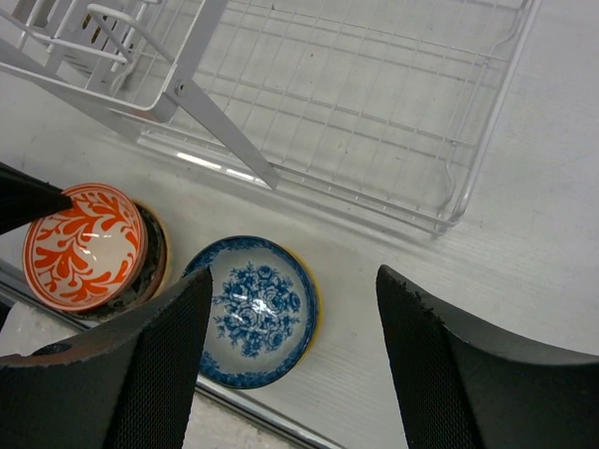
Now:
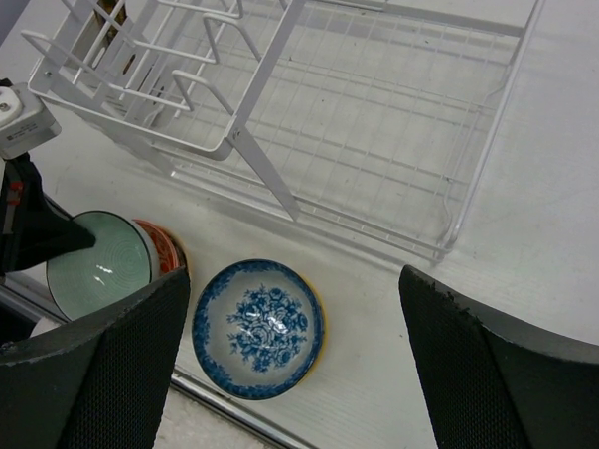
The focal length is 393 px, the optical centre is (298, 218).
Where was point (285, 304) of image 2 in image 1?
[275, 283]
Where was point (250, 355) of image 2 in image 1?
[239, 338]
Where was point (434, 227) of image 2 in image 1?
[436, 195]
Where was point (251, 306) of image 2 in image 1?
[239, 286]
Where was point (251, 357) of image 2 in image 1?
[240, 340]
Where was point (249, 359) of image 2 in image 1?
[238, 342]
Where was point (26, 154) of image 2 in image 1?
moved
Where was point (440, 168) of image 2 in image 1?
[442, 129]
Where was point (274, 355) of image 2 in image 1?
[265, 337]
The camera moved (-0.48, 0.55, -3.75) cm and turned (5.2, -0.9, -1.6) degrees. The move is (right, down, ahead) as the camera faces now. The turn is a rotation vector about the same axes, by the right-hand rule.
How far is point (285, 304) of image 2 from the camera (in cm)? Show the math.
In image 1: (275, 283)
Lens distortion: small
With the camera's turn undone = (275, 283) rotated by (-5.2, 0.9, 1.6) degrees = (278, 320)
Shift in y = 320 - 304 = 16 px
Pixels from centre = 320 - 218 = 102 px
Depth = (focal length * move down - pixels from centre * move ahead) / shift = (393 * 0.55 - 102 * (-3.75)) / 16 = (216.15 - (-382.5)) / 16 = 598.65 / 16 = 37.4 cm
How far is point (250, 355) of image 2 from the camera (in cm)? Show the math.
In image 1: (239, 338)
Lens distortion: small
With the camera's turn undone = (239, 338) rotated by (-5.2, 0.9, 1.6) degrees = (240, 376)
Shift in y = 376 - 355 = 21 px
Pixels from centre = 376 - 218 = 158 px
Depth = (focal length * move down - pixels from centre * move ahead) / shift = (393 * 0.55 - 158 * (-3.75)) / 21 = (216.15 - (-592.5)) / 21 = 808.65 / 21 = 38.5 cm
